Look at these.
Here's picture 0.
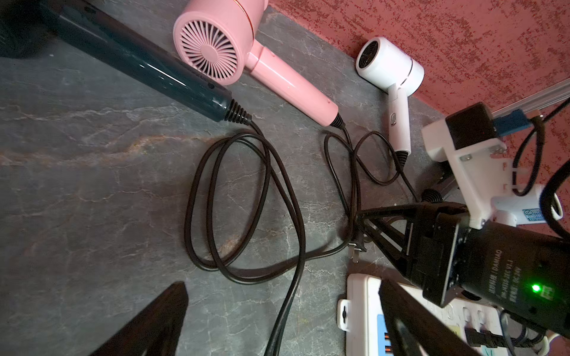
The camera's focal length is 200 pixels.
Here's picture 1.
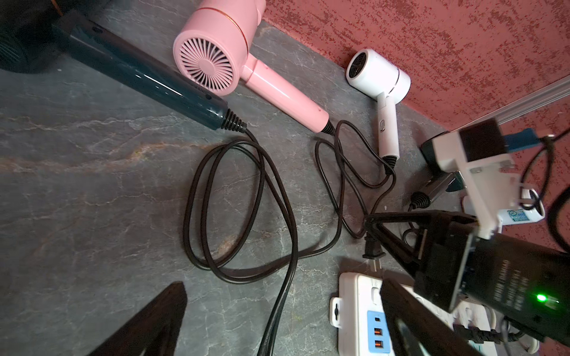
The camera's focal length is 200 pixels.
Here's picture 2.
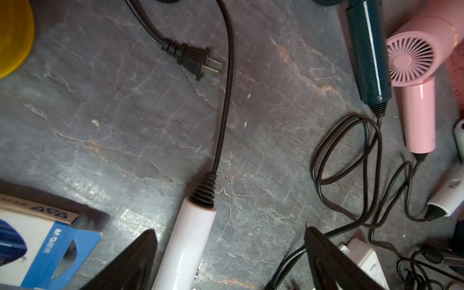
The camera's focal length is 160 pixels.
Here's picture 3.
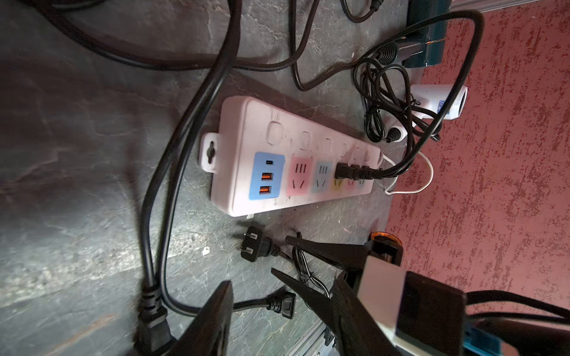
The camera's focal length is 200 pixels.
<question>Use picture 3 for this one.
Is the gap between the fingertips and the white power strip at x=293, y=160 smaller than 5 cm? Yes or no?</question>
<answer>No.</answer>
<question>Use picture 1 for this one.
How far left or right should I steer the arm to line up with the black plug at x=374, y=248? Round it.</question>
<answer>Right by 12 cm.</answer>
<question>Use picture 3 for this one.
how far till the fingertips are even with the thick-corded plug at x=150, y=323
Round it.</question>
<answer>1 cm.</answer>
